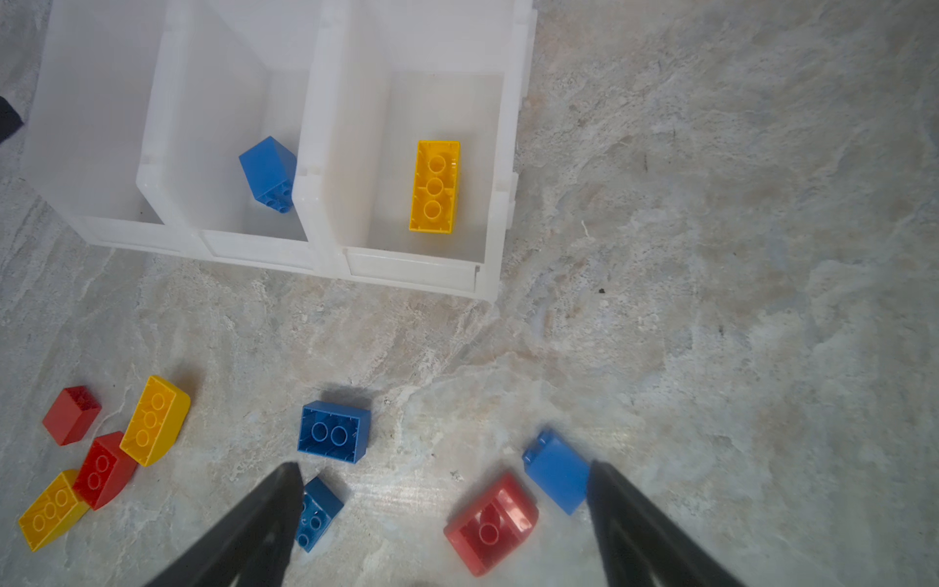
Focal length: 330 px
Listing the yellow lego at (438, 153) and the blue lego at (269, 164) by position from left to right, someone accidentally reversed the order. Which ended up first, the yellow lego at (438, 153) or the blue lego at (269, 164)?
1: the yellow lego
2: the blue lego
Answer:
1
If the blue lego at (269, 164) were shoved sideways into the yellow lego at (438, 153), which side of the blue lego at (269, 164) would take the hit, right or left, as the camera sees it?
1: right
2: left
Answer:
1
